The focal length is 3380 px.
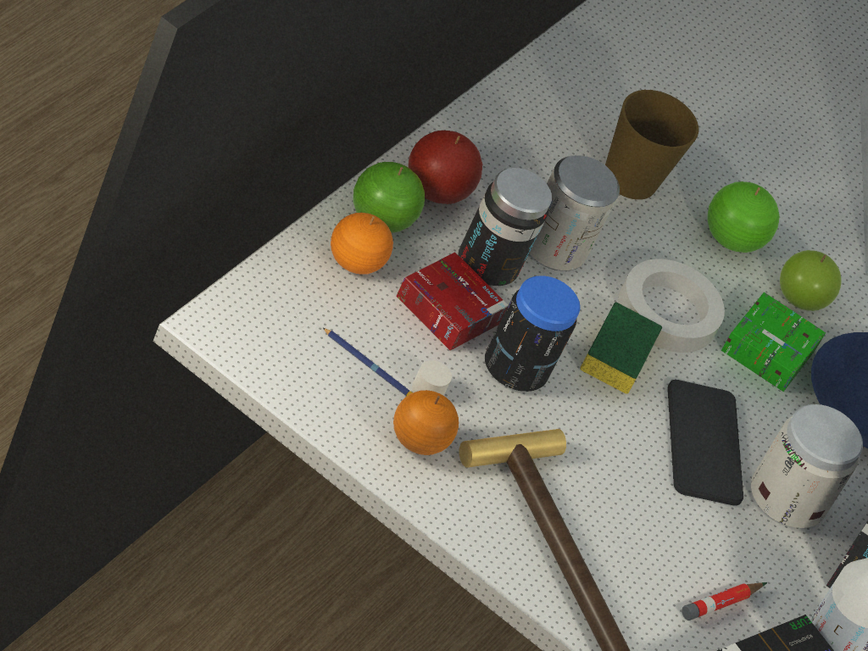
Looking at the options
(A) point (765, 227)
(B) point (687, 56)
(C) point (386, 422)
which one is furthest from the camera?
(B) point (687, 56)

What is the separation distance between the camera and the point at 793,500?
11.303 feet

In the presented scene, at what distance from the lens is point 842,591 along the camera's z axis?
3.256 meters

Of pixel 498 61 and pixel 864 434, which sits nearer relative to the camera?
pixel 864 434

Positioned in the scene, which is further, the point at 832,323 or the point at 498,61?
the point at 498,61

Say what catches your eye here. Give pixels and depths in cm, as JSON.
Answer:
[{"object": "marker", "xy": [720, 600], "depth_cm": 336.0}, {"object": "hammer", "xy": [548, 519], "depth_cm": 334.8}]

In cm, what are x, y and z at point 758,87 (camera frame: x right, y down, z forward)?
(37.8, -27.7, 394.2)

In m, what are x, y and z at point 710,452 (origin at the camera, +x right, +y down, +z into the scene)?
(0.287, 0.131, 3.504)

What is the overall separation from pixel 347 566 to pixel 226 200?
79.1 cm

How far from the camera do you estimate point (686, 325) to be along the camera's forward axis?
3.597m

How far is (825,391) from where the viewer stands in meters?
3.613

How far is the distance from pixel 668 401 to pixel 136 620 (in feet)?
2.857

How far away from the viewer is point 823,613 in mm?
3288

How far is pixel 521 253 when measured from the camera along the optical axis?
3.543m

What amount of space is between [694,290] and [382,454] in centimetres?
46.7

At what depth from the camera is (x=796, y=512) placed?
3456mm

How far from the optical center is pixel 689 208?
12.339ft

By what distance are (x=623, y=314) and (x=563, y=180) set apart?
15.5 centimetres
